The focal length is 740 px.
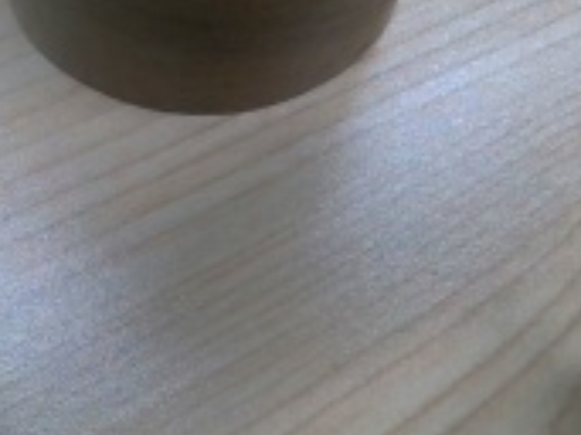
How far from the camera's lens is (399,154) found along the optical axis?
4.67 inches

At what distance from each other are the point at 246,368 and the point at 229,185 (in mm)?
28

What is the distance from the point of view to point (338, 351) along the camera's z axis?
10.3 cm

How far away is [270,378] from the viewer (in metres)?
0.099

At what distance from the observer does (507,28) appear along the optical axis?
134mm

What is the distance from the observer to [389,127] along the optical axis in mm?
121

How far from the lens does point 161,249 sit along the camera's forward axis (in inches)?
4.15

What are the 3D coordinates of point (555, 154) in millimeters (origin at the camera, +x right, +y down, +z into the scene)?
(40, -10, 123)

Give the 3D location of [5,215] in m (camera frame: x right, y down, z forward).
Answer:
(-0.042, 0.000, 0.104)

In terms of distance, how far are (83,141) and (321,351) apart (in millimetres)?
48

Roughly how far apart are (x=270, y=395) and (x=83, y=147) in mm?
47

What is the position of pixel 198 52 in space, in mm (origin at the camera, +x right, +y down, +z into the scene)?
(-13, -23, 103)

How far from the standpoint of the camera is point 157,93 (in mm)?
111

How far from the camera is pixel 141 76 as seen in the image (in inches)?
4.28

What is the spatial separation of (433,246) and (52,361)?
0.187ft

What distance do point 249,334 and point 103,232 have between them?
26 millimetres

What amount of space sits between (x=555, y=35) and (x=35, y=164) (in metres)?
0.090

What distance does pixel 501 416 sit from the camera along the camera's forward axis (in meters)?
0.102

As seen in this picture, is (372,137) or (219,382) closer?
(219,382)
